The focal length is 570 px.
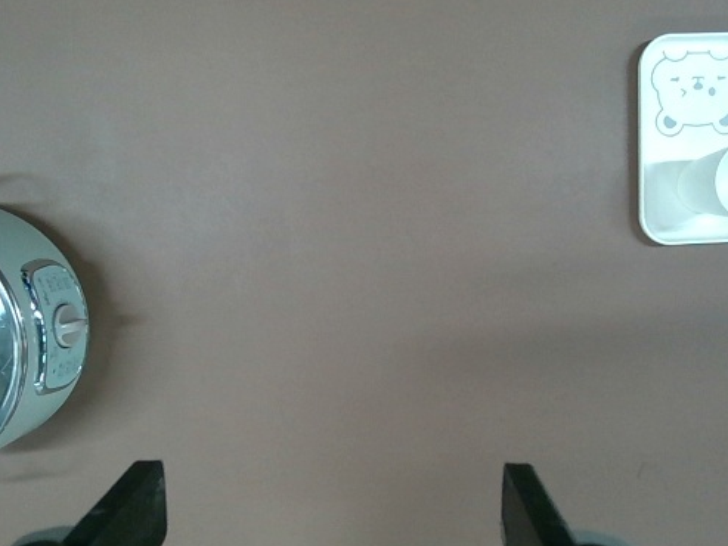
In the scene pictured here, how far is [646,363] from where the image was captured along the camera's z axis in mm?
632

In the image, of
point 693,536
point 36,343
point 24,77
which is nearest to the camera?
point 36,343

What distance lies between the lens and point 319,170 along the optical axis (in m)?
0.60

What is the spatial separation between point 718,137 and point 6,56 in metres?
0.75

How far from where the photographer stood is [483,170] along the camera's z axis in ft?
2.00

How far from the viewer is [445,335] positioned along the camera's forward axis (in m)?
0.62

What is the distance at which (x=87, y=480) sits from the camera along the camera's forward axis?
625mm

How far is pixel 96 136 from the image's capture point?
0.59 metres

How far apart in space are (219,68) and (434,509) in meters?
0.53

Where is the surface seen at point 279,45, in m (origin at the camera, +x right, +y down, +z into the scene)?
(-0.087, -0.236, 0.593)

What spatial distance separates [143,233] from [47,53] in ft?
0.68

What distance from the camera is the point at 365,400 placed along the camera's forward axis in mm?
625

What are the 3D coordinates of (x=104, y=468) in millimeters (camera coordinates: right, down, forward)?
(-285, 214, 624)

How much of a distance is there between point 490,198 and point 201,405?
0.38 m

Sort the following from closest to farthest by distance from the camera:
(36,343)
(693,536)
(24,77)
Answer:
(36,343) < (24,77) < (693,536)

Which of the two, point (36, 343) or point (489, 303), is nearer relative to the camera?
point (36, 343)

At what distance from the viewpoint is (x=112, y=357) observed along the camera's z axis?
614 millimetres

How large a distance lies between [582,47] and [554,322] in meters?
0.29

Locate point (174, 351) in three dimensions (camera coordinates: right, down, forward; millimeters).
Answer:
(-203, 85, 616)

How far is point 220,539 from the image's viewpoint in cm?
63.5

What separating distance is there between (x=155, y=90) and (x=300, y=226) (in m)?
0.20

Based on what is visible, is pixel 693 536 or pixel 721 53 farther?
pixel 693 536
